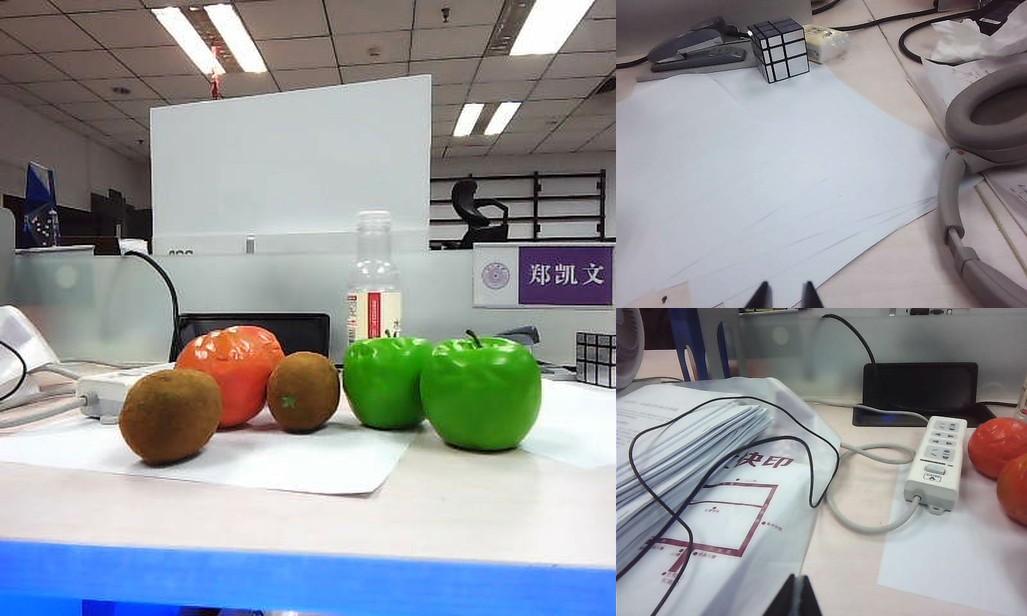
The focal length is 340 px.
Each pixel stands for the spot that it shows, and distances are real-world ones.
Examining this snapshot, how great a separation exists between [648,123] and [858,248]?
0.957ft

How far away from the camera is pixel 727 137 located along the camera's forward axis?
1.146 ft

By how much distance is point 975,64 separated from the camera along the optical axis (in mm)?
398

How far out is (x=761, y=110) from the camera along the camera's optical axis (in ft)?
1.261

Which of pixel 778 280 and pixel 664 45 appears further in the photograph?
pixel 664 45

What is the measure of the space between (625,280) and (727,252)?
7.1cm

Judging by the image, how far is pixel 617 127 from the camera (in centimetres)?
38.9

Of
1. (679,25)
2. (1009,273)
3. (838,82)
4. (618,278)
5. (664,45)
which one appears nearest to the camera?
(1009,273)

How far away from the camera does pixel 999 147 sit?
0.790 feet

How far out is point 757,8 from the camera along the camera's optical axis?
528 mm

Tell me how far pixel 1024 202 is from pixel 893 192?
91 millimetres

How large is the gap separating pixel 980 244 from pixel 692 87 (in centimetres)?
38.1

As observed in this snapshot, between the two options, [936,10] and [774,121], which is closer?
[774,121]

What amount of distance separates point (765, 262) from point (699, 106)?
242 millimetres

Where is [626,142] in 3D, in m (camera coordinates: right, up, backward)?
(-0.208, 0.013, -0.362)

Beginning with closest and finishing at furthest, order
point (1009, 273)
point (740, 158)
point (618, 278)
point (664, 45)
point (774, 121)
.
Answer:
1. point (1009, 273)
2. point (618, 278)
3. point (740, 158)
4. point (774, 121)
5. point (664, 45)

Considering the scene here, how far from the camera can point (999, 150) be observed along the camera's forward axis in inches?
9.52

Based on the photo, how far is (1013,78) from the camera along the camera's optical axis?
0.884 ft

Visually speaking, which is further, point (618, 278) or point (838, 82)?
point (838, 82)

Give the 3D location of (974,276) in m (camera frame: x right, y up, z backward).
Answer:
(0.086, -0.069, -0.191)

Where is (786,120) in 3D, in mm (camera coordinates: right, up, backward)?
(-38, 36, -363)

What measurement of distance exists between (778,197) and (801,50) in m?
0.222

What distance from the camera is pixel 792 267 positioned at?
0.227 m
